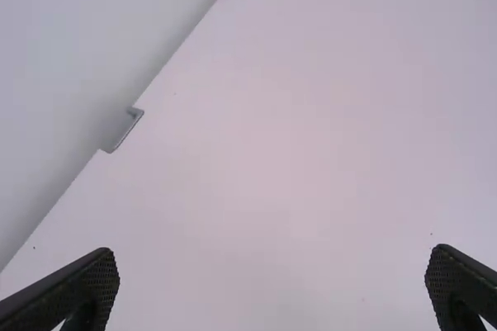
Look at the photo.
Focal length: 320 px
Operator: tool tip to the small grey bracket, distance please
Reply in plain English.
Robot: Straight-line range from the fingertips to the small grey bracket: 36.3 centimetres.
